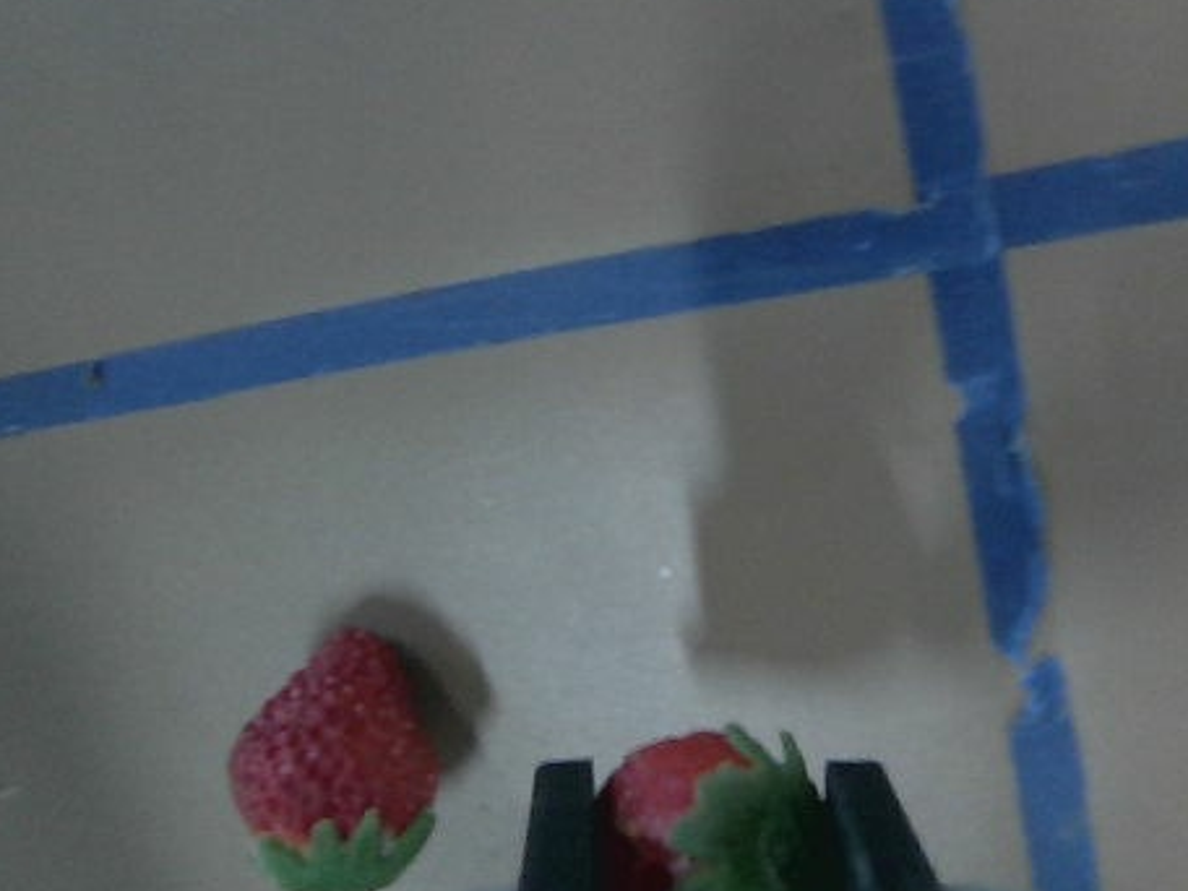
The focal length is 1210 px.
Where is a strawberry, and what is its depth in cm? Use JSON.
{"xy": [334, 769], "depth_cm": 17.8}
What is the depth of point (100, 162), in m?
0.188
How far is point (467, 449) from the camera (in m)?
0.187
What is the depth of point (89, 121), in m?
0.187
